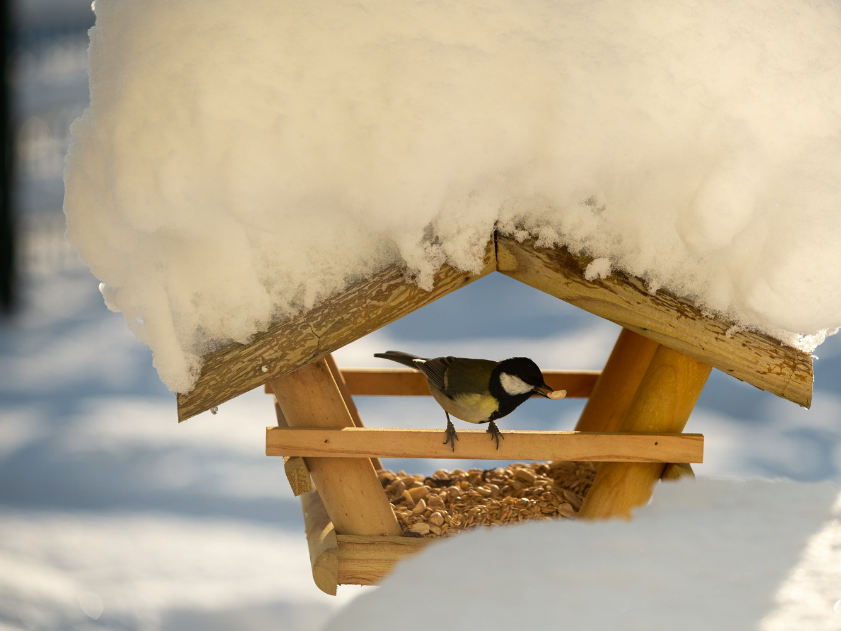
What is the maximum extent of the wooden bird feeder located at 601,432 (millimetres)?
429

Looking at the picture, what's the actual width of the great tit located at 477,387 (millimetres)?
64

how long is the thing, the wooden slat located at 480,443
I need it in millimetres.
294

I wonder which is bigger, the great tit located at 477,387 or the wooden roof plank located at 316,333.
wooden roof plank

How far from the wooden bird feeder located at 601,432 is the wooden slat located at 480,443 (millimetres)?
85

